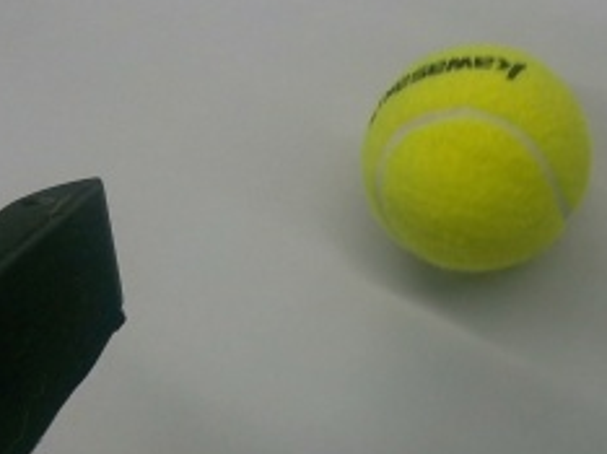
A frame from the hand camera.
From the viewpoint of this photo, the tennis ball is 0.141 m away.
Width-wise, the tennis ball comes in at 0.060 m.
